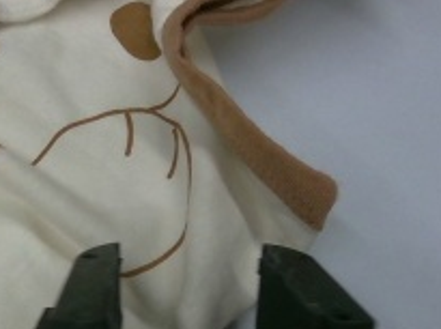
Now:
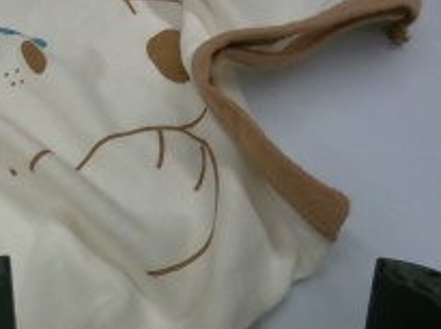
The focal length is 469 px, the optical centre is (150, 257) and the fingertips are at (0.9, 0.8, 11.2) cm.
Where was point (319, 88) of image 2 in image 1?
[299, 53]
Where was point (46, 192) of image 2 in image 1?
[2, 189]
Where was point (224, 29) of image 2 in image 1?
out of view
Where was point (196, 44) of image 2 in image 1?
[167, 12]
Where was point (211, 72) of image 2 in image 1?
[182, 42]
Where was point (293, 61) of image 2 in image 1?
[269, 14]
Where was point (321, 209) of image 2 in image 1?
[306, 195]
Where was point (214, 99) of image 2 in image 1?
[186, 74]
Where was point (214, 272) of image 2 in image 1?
[189, 270]
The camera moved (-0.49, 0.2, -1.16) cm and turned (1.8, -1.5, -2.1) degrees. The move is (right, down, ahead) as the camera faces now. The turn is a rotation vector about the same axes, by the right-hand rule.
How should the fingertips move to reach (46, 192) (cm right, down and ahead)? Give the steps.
In image 1: (2, 189)
Lens distortion: small
With the camera's turn undone = (2, 189) rotated by (-1.8, 1.5, 2.1) degrees = (18, 199)
Parallax in x = 18 - 46 = -28 px
Pixels from centre = 18 - 150 = -132 px
Depth = (focal length * move right - pixels from centre * move ahead) / parallax = (469 * (-0.49) - (-132) * (-1.16)) / (-28) = (-229.81 - 153.12) / (-28) = -382.93 / (-28) = 13.7 cm
Right of the camera = (x - centre x) * depth / focal length = (46 - 150) * 13.7 / 469 = -3.0 cm
Down from the camera = (y - centre y) * depth / focal length = (192 - 257) * 13.7 / 469 = -1.9 cm
Offset = (right, down, depth) - fingertips = (-3.0, -1.9, 13.7) - (0.9, 0.8, 11.2) = (-3.9, -2.7, 2.5) cm
Between the fingers? no
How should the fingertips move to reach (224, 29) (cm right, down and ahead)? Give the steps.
In image 1: out of view, so can't triangulate
Depth by eye ~ 15.9 cm
Right of the camera = (x - centre x) * depth / focal length = (224 - 150) * 15.9 / 469 = 2.5 cm
Down from the camera = (y - centre y) * depth / focal length = (29 - 257) * 15.9 / 469 = -7.7 cm
Offset = (right, down, depth) - fingertips = (2.5, -7.7, 15.9) - (0.9, 0.8, 11.2) = (1.6, -8.5, 4.7) cm
Between the fingers? no
